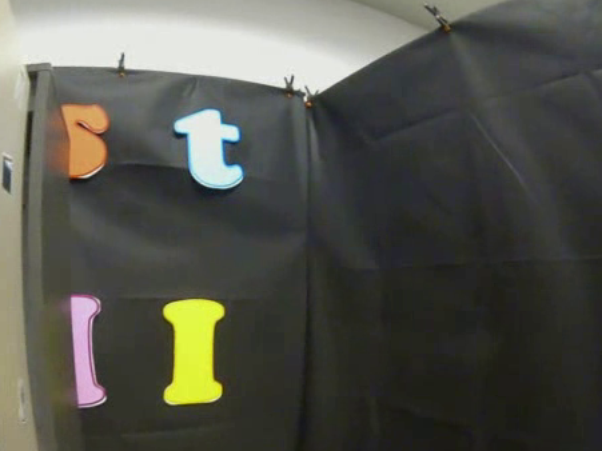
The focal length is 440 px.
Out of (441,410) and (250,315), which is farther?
(250,315)

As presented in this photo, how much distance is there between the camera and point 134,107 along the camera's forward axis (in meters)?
1.117

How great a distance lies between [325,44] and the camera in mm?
1603

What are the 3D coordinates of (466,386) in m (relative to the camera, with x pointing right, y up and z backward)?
(0.362, -0.343, -0.789)

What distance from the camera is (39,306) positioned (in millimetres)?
399

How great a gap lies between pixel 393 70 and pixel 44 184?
961 mm

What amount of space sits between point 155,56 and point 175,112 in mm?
269

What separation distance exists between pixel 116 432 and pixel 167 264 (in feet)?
1.684

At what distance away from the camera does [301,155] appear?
4.414 feet

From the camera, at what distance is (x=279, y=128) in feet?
4.389

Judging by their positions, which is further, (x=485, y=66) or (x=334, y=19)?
(x=334, y=19)

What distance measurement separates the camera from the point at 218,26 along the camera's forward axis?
4.563 feet

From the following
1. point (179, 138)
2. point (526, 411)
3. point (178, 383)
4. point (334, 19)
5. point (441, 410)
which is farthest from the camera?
point (334, 19)

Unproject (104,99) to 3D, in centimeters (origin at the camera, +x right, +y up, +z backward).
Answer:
(-51.5, 42.9, -108.2)

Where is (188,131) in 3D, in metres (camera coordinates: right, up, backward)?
(-0.298, 0.310, -1.169)

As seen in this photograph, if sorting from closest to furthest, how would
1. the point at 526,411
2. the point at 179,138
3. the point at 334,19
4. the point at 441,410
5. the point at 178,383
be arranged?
the point at 526,411 → the point at 441,410 → the point at 178,383 → the point at 179,138 → the point at 334,19

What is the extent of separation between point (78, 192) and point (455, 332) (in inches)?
37.67

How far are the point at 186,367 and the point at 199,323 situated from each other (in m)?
0.136

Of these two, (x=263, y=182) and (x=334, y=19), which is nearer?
(x=263, y=182)

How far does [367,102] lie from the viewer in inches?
46.20

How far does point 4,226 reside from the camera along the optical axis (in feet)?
1.107

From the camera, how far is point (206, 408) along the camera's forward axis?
1.013 m

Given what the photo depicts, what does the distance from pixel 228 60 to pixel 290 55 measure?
255 mm
